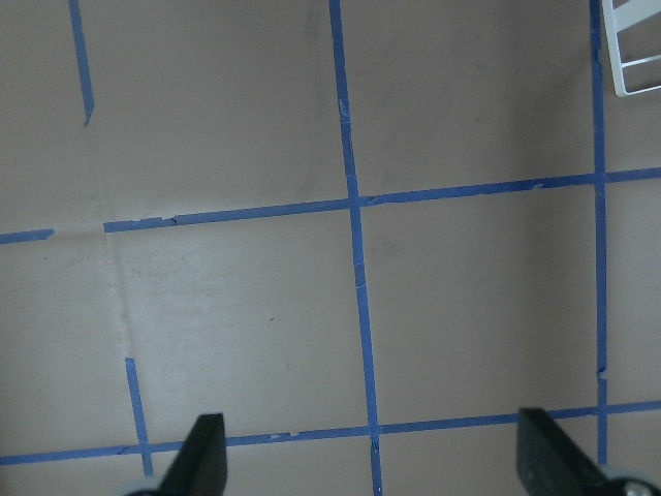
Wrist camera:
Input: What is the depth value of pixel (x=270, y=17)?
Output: approximately 44.6 cm
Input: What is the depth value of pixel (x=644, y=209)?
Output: approximately 46.5 cm
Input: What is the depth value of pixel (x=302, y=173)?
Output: approximately 46.7 cm
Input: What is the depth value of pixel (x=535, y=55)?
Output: approximately 44.6 cm
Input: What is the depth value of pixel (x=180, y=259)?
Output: approximately 48.2 cm
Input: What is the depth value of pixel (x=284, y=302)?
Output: approximately 48.7 cm
